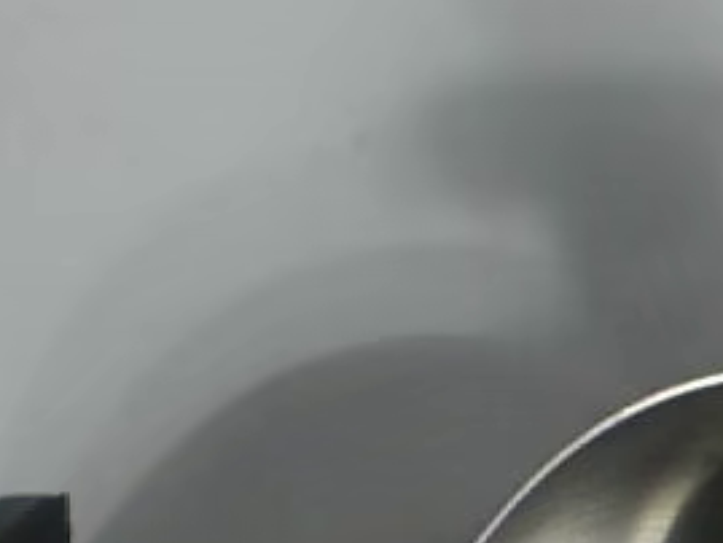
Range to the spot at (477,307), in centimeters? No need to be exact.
38 centimeters.
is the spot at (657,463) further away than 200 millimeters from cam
Yes.
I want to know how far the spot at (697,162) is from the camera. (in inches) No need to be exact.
16 inches.
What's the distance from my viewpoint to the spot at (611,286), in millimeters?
394 millimeters.
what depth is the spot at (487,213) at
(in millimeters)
388 millimeters.
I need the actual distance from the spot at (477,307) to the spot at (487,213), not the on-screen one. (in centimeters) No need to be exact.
3 centimeters.
